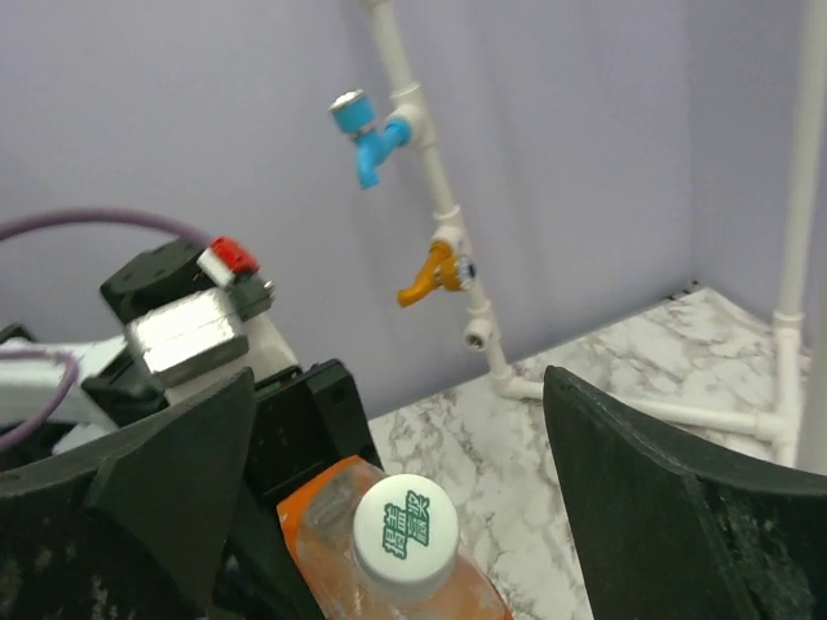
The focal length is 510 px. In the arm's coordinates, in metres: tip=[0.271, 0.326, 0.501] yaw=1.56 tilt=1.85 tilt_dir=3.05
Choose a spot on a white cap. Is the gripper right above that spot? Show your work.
White cap: pixel (406, 522)
Where the gripper would land: below the image
Gap right in the image: about -0.003 m
Gap up in the image: about -0.033 m, ignoring height (the point only appears above the landing spot because of the viewpoint)
Image right, in the arm's axes = (cos(yaw), sin(yaw)) = (cos(1.56), sin(1.56)) = (0.011, 1.000)
Image up, in the arm's axes = (-sin(yaw), cos(yaw)) = (-1.000, 0.011)
Move = gap right * image right + gap up * image up = -0.003 * (0.011, 1.000) + (-0.033) * (-1.000, 0.011) = (0.033, -0.003) m
Goal = tip + move = (0.271, 0.326) + (0.033, -0.003) = (0.304, 0.323) m
Distance to move = sqrt(0.033^2 + (-0.003)^2) = 0.033 m
Lined up (within 0.02 m)? 0.033 >= 0.02, so no
